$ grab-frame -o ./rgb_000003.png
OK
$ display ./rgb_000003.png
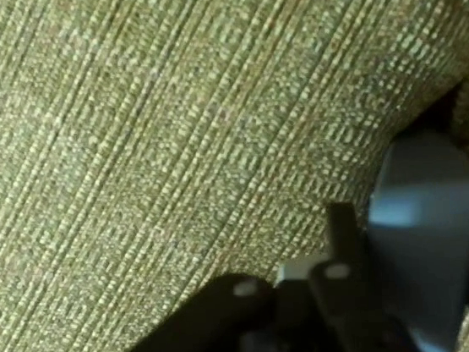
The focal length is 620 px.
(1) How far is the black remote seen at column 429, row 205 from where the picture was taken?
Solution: Roughly 14.1cm.
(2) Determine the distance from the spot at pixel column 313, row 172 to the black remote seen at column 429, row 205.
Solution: Roughly 7.4cm.
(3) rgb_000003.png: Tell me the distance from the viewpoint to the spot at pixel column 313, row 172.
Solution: Roughly 21.2cm.
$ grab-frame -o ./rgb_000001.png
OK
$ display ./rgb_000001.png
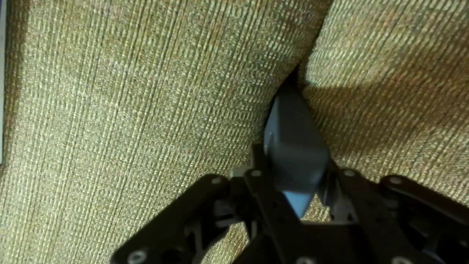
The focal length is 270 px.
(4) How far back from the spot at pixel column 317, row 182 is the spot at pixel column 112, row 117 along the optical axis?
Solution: Roughly 5.9cm.
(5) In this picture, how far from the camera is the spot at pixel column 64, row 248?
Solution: Roughly 24.7cm.
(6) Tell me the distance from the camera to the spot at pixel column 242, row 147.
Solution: Roughly 22.3cm.
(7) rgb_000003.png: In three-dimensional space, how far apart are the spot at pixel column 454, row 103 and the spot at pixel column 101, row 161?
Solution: Roughly 12.6cm.
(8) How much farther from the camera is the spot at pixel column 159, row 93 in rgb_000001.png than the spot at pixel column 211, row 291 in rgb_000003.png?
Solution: 7.2cm.
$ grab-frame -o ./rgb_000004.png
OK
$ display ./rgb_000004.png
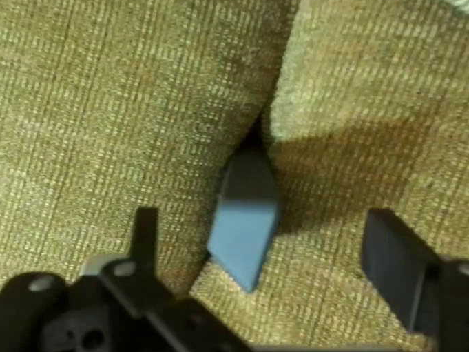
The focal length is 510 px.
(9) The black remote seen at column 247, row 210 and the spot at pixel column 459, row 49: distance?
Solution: Roughly 12.6cm.
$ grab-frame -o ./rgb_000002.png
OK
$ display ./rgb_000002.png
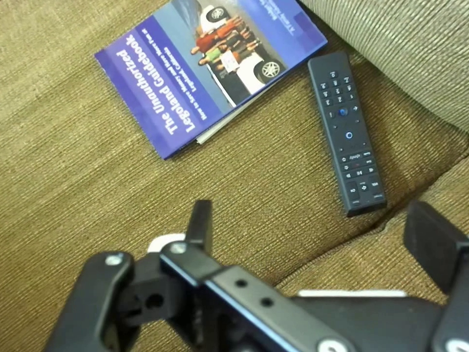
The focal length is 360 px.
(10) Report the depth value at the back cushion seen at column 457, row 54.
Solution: Roughly 29.4cm.
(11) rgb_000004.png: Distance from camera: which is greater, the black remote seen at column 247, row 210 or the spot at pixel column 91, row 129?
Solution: The spot at pixel column 91, row 129.
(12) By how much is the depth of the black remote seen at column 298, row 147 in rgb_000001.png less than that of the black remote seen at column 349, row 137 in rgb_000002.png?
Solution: 25.2cm.
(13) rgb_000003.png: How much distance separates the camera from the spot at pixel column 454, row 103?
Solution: Roughly 22.0cm.
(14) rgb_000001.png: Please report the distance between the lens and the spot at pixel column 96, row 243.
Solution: Roughly 24.4cm.
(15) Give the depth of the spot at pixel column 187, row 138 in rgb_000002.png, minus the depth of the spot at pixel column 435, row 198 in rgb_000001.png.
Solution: 30.3cm.
